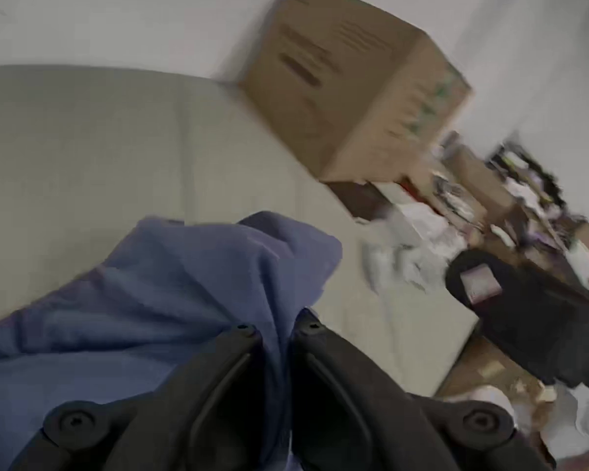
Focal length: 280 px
Q: Depth of the spot at (x=404, y=239) from the viewer (centimeters)? Return JSON.
A: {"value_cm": 76.5}
Q: What's the depth of the spot at (x=105, y=161) in this frame (centimeters)? Return JSON.
A: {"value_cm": 45.2}
Q: Which of the spot at (x=388, y=60) and the spot at (x=104, y=173) is at the greater distance from the camera? Return JSON.
A: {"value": "spot at (x=388, y=60)"}
Q: Estimate depth: the spot at (x=434, y=78). Answer in centimeters. Return JSON.
A: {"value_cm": 62.6}
Q: Tell me the distance from the viewpoint to the spot at (x=392, y=338). Answer in centimeters. Return JSON.
A: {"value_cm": 53.2}
Q: Estimate the camera's range to the spot at (x=55, y=77). Answer in centimeters. Return JSON.
A: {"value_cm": 51.8}
